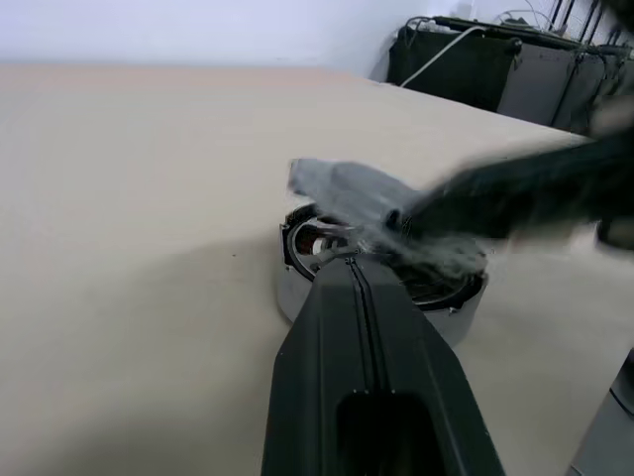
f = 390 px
the motor housing at (455, 322) z-depth (cm) ... 14.3
extra depth of the point at (286, 248) over the grey lid at (347, 187) (cm) ... 3.1
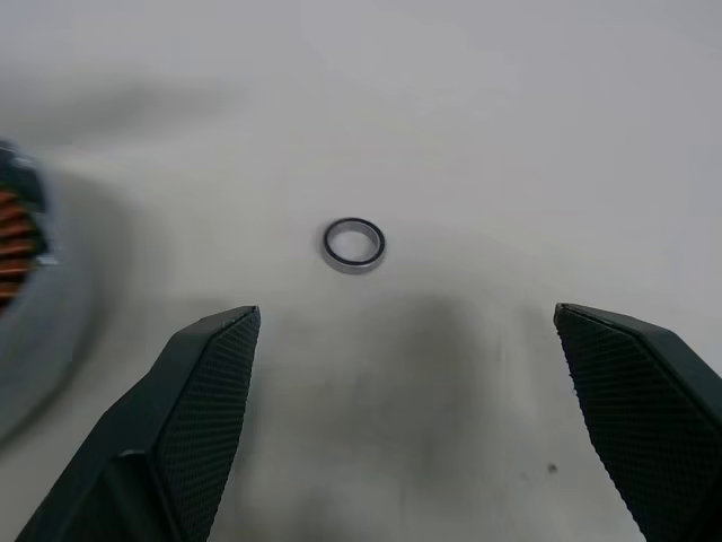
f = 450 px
the point at (408, 499) z-depth (cm) ... 10.0
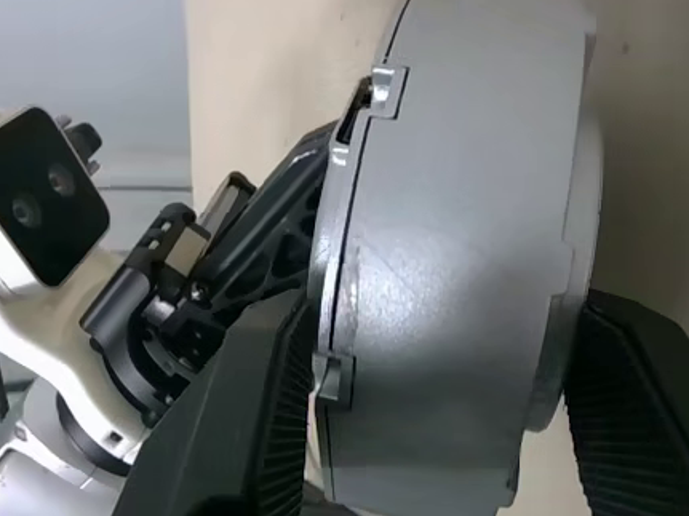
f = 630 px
the point at (517, 430) z-depth (cm) ... 8.2
